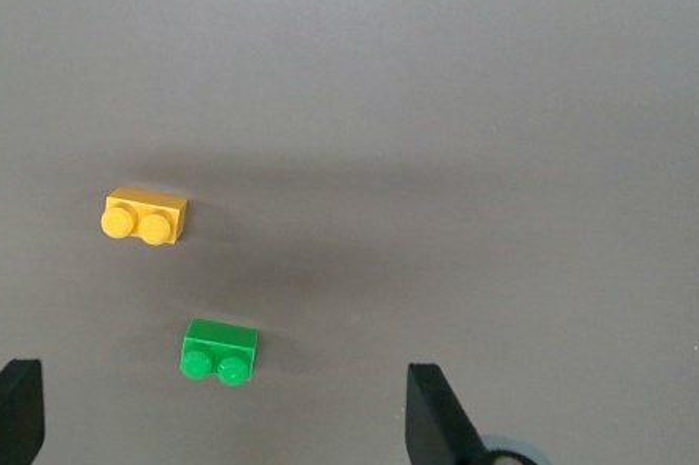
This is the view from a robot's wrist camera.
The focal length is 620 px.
> The distance from the gripper fingertips to the green brick is what (centimeters)? Just the number.
38.4
> The distance from the gripper fingertips to the yellow block is what (centimeters)? Just the number.
35.8
